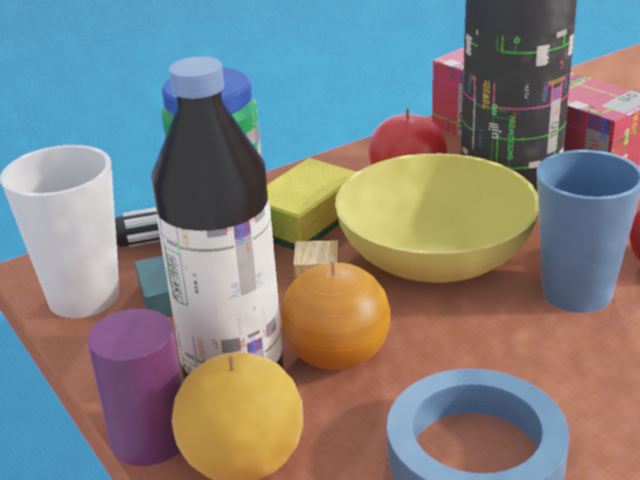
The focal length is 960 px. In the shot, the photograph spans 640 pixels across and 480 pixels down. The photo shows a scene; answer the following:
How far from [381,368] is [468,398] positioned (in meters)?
0.072

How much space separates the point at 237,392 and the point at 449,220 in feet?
1.062

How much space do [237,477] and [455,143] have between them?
1.608ft

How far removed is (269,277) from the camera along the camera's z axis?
0.607m

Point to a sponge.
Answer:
(305,202)

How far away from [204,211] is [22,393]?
1207 millimetres

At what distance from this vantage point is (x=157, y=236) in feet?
2.611

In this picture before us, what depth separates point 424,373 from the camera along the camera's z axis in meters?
0.647

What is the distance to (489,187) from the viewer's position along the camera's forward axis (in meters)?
0.794

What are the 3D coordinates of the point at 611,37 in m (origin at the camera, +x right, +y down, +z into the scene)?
(0.889, -0.618, 2.933)

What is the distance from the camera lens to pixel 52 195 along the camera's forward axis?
0.654 metres

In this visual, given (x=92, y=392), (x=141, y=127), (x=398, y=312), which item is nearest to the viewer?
(x=92, y=392)

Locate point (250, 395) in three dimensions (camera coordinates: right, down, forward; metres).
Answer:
(-0.039, 0.087, 0.536)

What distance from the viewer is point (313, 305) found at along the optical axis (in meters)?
0.618

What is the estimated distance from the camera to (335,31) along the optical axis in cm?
310.3

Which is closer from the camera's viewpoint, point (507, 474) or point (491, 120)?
point (507, 474)

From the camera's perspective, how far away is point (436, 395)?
1.955 ft

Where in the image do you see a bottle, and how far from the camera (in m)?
(215, 225), 0.562 m

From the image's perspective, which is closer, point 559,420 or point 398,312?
point 559,420
